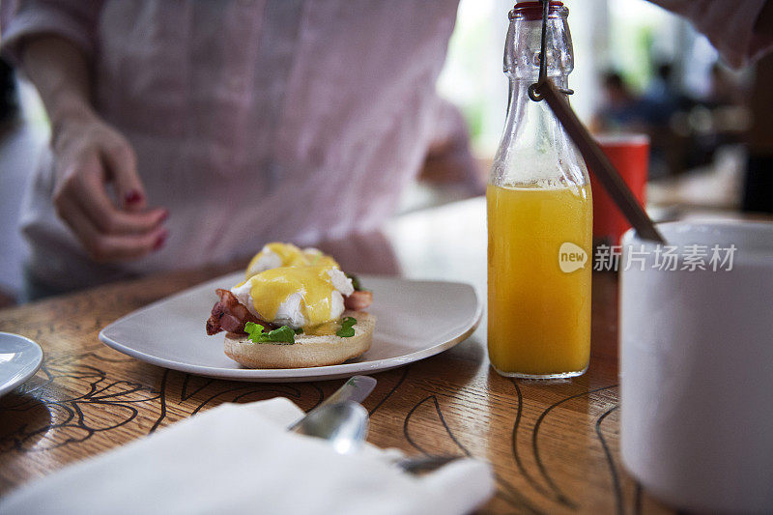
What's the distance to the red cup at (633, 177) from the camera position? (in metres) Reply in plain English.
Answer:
The range from the camera to the red cup at (633, 177) is 0.790 metres.
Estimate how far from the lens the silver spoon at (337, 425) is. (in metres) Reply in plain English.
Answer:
From where the picture was taken, the silver spoon at (337, 425) is about 0.433 metres away.
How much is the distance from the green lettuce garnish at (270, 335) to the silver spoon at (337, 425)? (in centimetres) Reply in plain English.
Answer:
The 3D distance between the green lettuce garnish at (270, 335) and the silver spoon at (337, 425) comes to 11.3 centimetres.
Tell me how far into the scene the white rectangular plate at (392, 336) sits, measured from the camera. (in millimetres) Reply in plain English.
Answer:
The white rectangular plate at (392, 336) appears at a camera distance of 605 millimetres.
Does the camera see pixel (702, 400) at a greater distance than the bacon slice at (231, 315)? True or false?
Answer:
false
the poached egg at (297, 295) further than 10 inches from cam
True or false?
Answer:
true
